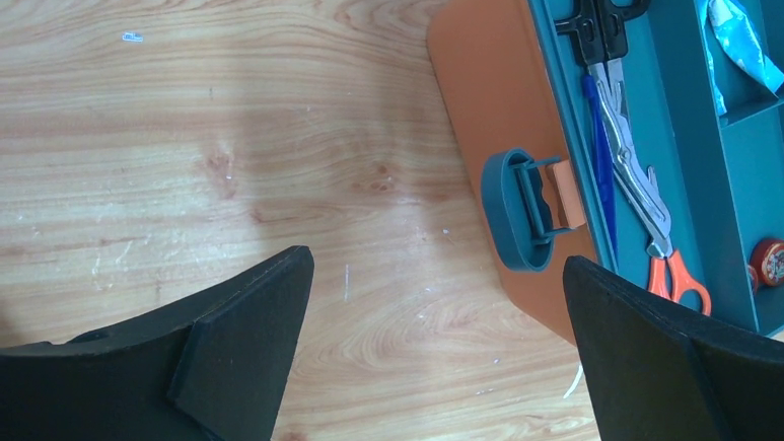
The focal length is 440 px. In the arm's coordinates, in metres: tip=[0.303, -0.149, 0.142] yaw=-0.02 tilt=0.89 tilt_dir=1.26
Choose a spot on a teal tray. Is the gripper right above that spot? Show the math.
Teal tray: pixel (751, 165)
Going straight down, the gripper lands at: (369, 227)
Offset right in the image ≈ 0.185 m
Offset up in the image ≈ 0.040 m
Image right, in the arm's axes = (cos(yaw), sin(yaw)) = (cos(-0.02), sin(-0.02)) = (1.000, -0.020)
Image up, in the arm's axes = (-sin(yaw), cos(yaw)) = (0.020, 1.000)
Move = offset right × image right + offset up × image up = 0.185 × (1.000, -0.020) + 0.040 × (0.020, 1.000) = (0.186, 0.036) m
Goal = tip + move = (0.303, -0.149) + (0.186, 0.036) = (0.489, -0.113) m
Distance to move = √(0.186² + 0.036²) = 0.189 m
Lined up (within 0.02 m)? 0.189 ≥ 0.02, so no
